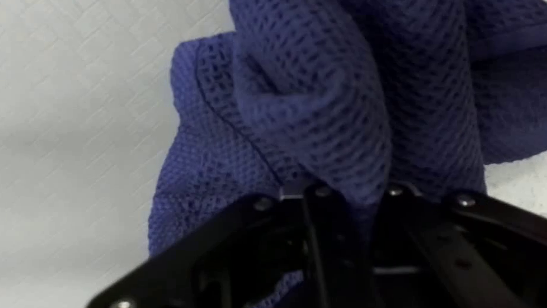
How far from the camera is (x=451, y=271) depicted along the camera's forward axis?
0.089 meters

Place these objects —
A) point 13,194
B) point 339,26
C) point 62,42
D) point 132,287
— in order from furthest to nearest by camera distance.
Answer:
point 13,194, point 62,42, point 339,26, point 132,287

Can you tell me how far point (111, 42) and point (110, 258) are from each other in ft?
0.378

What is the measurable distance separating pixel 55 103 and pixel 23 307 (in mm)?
125

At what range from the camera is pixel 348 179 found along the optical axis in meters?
0.123

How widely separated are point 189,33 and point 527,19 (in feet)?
0.422

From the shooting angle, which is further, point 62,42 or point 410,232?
point 62,42

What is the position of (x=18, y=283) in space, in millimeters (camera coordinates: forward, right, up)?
(235, -139, -70)

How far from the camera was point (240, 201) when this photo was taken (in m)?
0.123

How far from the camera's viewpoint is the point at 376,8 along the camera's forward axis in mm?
135

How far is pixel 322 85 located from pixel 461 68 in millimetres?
51

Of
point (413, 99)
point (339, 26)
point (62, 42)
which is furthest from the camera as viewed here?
point (62, 42)

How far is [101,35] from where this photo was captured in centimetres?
18.2

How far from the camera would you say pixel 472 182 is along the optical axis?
5.83 inches

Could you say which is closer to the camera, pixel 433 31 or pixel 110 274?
pixel 433 31

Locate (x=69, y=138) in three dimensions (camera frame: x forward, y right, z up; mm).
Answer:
(201, -97, 8)

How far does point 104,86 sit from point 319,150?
11.8 centimetres

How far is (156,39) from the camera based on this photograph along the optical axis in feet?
0.605

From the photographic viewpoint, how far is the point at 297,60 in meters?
0.119

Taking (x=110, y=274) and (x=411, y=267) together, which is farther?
(x=110, y=274)

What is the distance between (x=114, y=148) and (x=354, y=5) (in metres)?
0.130

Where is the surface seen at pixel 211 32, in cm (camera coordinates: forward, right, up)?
(18.5, -2.7, 5.3)

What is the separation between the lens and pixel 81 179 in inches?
8.29
